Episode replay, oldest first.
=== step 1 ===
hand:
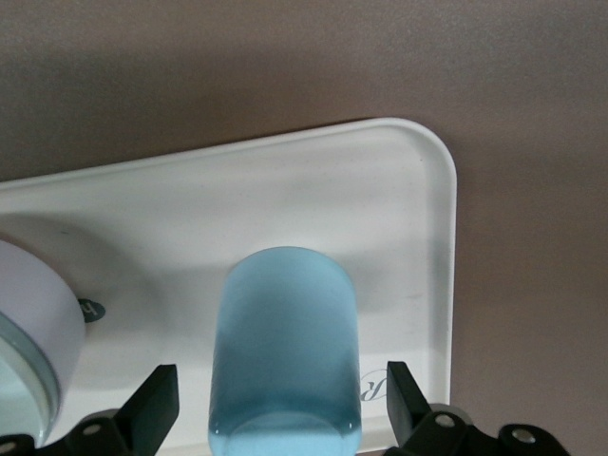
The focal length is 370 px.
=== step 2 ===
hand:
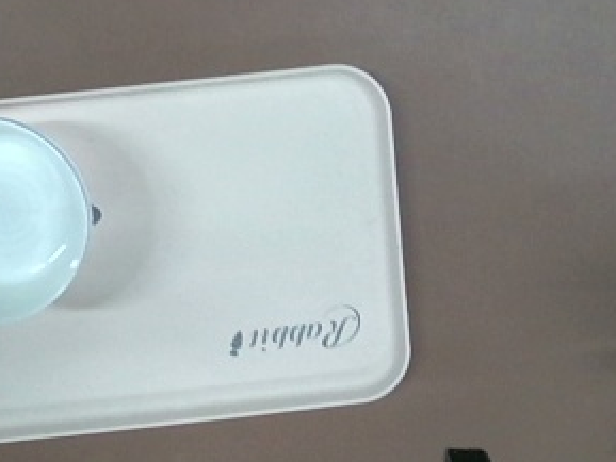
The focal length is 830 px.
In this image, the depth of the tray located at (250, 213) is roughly 20.9 in.
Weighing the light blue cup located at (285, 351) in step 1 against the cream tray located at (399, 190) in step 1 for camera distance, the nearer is the light blue cup.
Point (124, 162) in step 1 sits 6.6 in from the camera.
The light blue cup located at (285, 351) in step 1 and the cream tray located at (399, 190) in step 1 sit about 3.7 in from each other.
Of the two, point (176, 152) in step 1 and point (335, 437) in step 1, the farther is point (176, 152) in step 1.
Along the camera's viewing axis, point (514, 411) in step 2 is 22.7 in out.
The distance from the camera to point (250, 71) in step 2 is 20.2 in.
